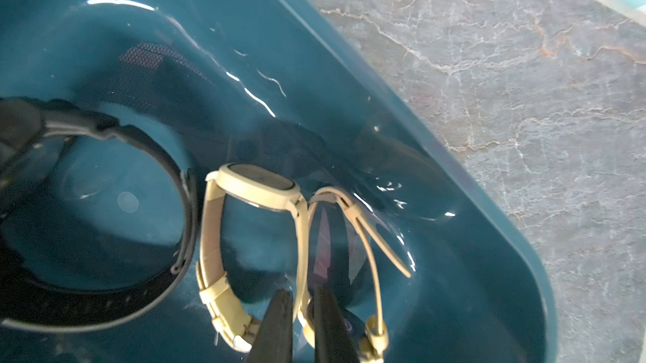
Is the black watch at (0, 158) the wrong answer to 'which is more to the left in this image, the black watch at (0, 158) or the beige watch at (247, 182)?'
No.
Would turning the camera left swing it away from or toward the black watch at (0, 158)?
Toward.
